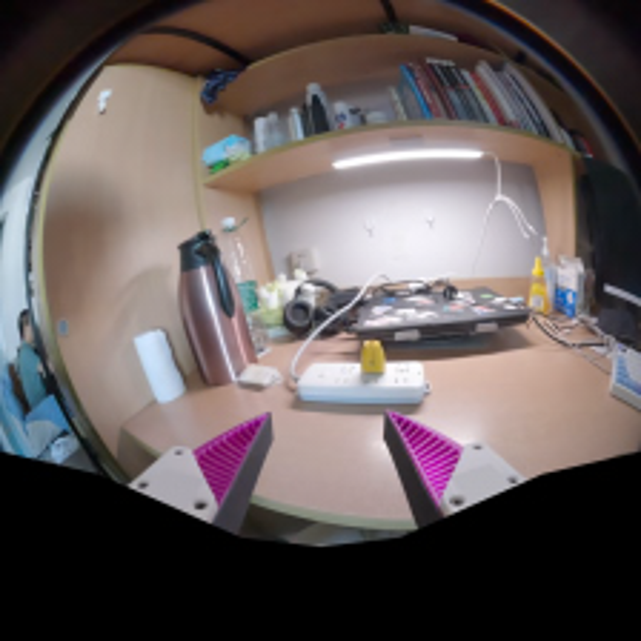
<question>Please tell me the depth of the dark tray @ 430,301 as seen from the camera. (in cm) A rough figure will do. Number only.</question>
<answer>53</answer>
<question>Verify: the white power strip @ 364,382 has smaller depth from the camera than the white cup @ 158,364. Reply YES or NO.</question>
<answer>YES</answer>
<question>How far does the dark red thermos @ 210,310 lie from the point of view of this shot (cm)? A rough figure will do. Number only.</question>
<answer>41</answer>
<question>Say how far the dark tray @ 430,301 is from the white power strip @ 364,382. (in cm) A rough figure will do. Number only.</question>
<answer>30</answer>
